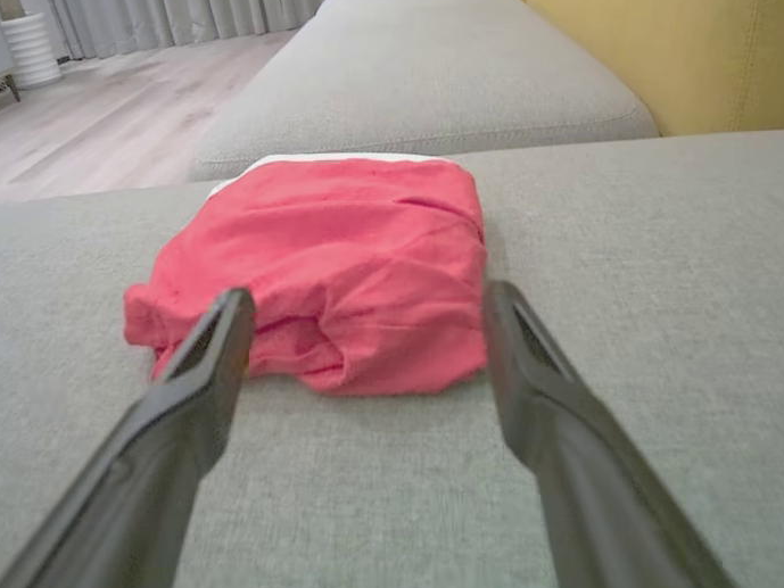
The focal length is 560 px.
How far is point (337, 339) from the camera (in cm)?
21.8
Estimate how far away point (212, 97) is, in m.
2.358
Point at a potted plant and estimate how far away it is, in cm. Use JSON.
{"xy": [26, 34], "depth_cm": 297.4}
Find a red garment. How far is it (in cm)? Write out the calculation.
Pixel: (345, 237)
Edge pixels: (153, 274), (483, 278)
Apparent size = sqrt((483 - 153)^2 + (278 - 274)^2) = 330 px
True size ≈ 14.9 cm
Distance from the camera = focal length * true size / apparent size = 560 * 14.9 / 330 = 25.3 cm
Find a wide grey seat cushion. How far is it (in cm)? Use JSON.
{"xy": [427, 68], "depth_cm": 72.7}
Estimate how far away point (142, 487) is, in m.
0.068
